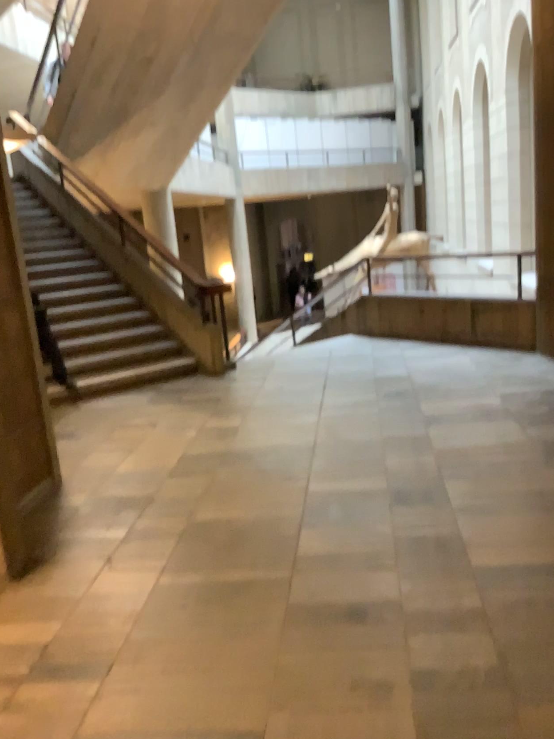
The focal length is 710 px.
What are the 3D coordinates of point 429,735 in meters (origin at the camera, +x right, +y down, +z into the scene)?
(0.45, 1.08, 2.10)

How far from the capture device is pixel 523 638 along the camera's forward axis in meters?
2.51

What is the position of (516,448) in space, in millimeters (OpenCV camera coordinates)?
(1483, 491, 4390)

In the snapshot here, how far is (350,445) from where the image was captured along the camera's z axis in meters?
4.81

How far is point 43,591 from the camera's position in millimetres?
3172

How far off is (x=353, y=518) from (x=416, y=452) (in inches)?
42.1

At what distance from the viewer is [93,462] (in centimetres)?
482

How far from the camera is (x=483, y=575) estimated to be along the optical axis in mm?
2957

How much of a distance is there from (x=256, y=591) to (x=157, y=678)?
64cm

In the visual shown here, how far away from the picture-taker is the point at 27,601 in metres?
3.09

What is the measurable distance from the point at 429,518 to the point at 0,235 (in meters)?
2.82

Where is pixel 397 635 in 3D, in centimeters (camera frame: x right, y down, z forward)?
(44, 98, 261)

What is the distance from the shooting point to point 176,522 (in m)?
3.80

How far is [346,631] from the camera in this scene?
2664mm

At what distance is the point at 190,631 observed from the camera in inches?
109
